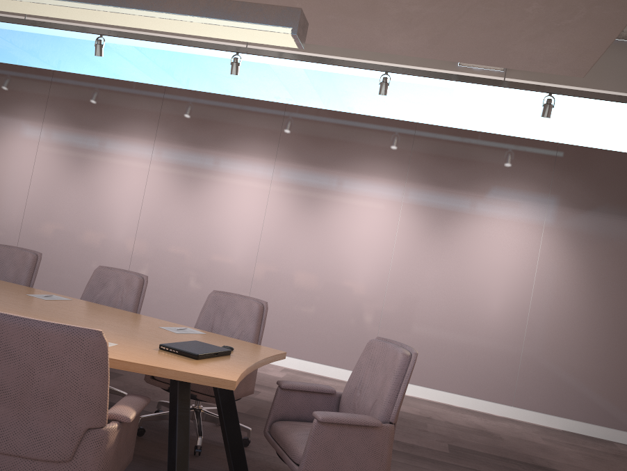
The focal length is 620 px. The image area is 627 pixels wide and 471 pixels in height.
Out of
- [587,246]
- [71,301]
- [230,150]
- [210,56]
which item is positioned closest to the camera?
[71,301]

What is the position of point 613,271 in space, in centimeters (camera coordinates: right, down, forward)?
(320, 38, 659)

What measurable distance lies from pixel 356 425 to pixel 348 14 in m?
2.94

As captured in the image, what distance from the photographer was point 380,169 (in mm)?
7082

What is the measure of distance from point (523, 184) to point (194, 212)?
381 cm

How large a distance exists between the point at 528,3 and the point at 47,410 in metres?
3.44

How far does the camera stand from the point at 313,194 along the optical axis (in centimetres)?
720

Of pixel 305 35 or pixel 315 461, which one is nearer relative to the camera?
pixel 315 461

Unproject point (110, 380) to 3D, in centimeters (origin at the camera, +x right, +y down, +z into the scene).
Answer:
(-168, 120, 511)

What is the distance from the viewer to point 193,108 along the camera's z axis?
7.52 metres

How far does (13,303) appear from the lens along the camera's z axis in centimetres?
348

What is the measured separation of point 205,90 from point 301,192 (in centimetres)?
193

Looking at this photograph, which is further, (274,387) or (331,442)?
(274,387)

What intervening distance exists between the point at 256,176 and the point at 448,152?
2237mm

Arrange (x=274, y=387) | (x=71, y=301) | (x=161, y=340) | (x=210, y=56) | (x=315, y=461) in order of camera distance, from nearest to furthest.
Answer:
(x=315, y=461)
(x=161, y=340)
(x=71, y=301)
(x=274, y=387)
(x=210, y=56)

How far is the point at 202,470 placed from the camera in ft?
11.7

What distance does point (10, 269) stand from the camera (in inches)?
191

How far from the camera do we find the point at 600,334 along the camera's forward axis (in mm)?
6569

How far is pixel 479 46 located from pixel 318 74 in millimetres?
3281

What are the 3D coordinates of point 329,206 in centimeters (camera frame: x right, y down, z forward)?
(18, -34, 715)

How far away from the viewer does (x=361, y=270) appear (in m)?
7.04

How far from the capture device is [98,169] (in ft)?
25.2
